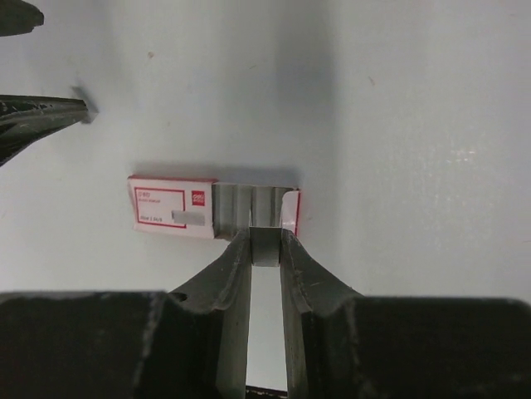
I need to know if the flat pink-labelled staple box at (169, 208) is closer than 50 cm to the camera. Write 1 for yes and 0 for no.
1
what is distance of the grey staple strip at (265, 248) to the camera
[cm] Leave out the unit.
14
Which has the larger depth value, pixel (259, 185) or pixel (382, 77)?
pixel (259, 185)
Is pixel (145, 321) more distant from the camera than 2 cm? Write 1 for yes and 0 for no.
1
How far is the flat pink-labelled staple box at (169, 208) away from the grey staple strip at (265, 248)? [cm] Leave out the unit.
11
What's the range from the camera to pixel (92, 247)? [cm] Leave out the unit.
27
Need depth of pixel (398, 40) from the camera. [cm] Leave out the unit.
17
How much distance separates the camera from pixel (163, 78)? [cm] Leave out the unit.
22
